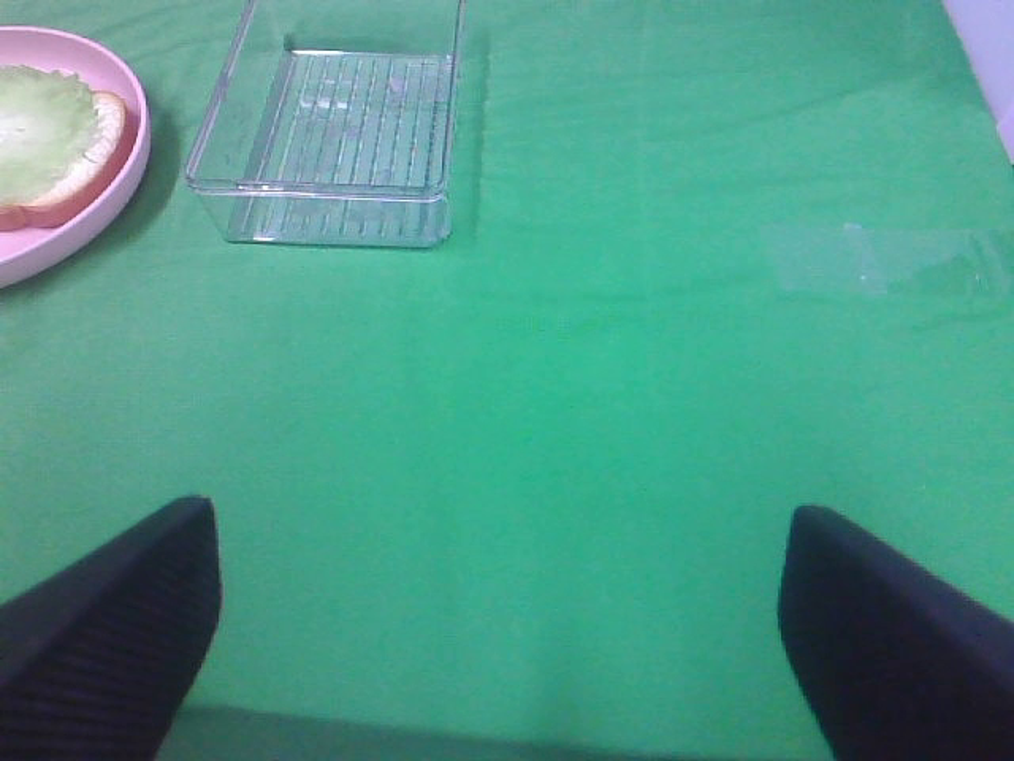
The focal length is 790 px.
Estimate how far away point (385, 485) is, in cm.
35.1
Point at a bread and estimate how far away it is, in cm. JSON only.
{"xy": [89, 175], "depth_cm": 42.7}
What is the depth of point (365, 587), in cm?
32.5
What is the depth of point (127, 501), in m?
0.35
